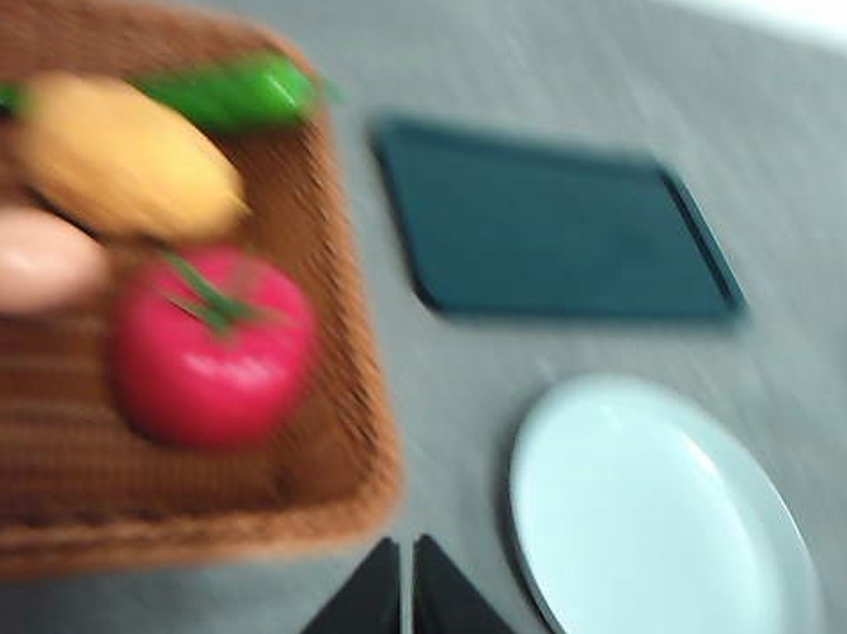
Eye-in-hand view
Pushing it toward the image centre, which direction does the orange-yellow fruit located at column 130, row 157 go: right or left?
right

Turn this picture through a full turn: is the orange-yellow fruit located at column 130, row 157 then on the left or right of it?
left

